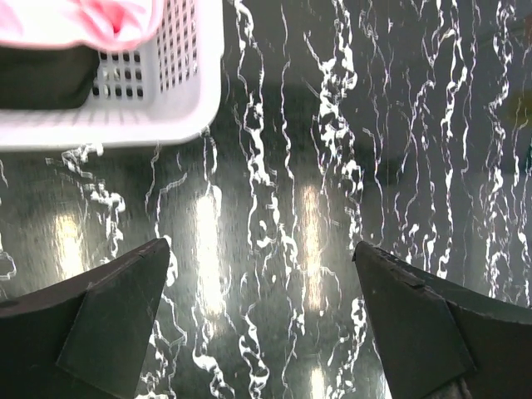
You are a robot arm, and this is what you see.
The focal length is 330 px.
Q: Which side edge of the image, left or right, would the pink cloth at (108, 25) reach if pushed sideways along the longest route out?
A: right
Q: Suppose someone pokes the white lattice basket at (155, 93) so it slides right in the picture; does it go away from the centre or toward the centre of the frame?
A: toward the centre
